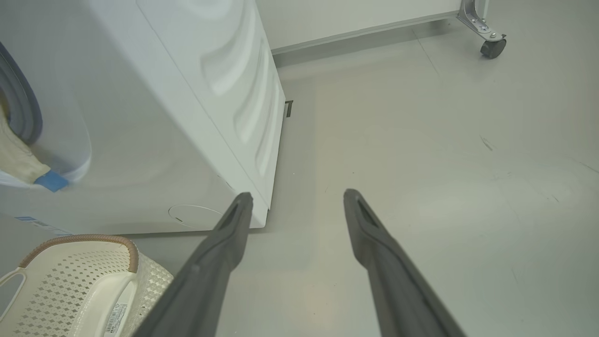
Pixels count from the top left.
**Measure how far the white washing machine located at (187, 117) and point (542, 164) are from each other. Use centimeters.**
Estimated: 63.7 centimeters.

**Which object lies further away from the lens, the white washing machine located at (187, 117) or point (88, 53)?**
The white washing machine located at (187, 117), by depth.

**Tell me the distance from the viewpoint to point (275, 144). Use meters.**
I'd say 0.582 meters.

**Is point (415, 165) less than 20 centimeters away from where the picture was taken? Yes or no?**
no

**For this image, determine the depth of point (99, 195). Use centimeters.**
37.7 centimeters or so.

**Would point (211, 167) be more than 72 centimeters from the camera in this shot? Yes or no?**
no

